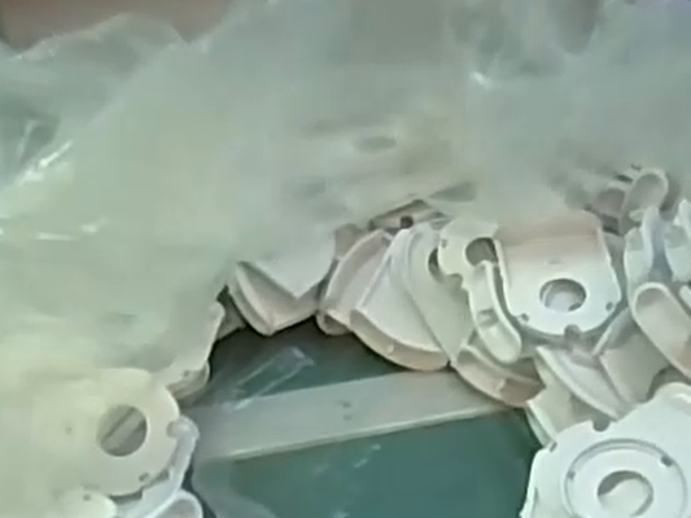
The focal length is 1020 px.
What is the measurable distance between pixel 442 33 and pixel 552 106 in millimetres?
77

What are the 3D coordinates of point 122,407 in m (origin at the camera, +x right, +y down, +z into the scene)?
(-0.103, 0.069, 0.489)

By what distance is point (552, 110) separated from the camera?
548mm

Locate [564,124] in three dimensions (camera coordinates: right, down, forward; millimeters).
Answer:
(119, -73, 547)

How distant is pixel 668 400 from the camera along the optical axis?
0.456 m

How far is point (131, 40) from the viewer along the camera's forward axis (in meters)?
0.545

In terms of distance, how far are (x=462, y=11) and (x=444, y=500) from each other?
26.1 cm

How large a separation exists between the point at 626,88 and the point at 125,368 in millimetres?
292

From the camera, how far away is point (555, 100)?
54.6 cm

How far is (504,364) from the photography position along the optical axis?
519 mm

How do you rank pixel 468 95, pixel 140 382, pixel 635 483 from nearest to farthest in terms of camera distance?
pixel 635 483 < pixel 140 382 < pixel 468 95

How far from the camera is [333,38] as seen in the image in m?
0.513

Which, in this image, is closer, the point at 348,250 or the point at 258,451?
the point at 258,451

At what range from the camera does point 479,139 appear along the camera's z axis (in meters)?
0.545

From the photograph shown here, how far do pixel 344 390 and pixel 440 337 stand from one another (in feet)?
0.194

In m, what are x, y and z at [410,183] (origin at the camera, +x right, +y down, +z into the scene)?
(0.038, -0.044, 0.591)

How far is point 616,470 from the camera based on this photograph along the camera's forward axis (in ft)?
1.450

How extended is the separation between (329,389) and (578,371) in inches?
5.50

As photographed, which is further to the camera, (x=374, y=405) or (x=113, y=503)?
(x=374, y=405)

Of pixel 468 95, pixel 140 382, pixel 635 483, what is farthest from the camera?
pixel 468 95

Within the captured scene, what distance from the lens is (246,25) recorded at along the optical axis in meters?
0.474

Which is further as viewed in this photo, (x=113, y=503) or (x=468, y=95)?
(x=468, y=95)

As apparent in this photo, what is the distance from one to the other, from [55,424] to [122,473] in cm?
4.0
